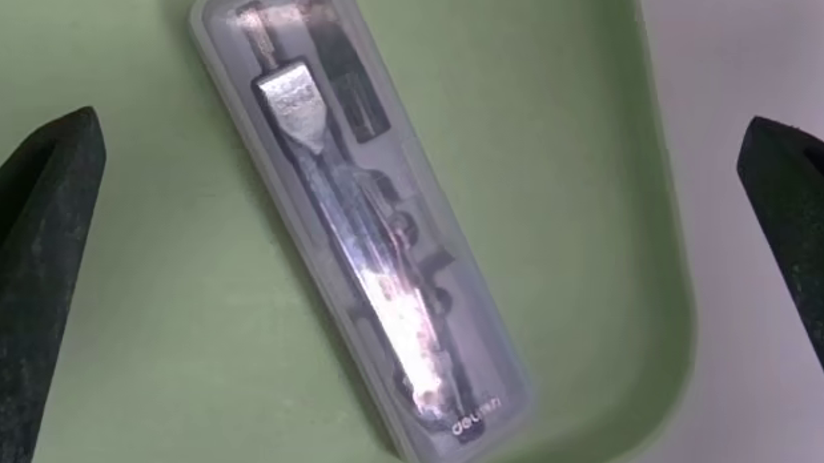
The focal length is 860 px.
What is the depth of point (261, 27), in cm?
18.5
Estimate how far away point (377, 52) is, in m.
0.195
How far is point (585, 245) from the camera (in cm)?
23.0
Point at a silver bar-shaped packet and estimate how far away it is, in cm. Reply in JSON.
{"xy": [280, 28], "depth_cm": 18.6}
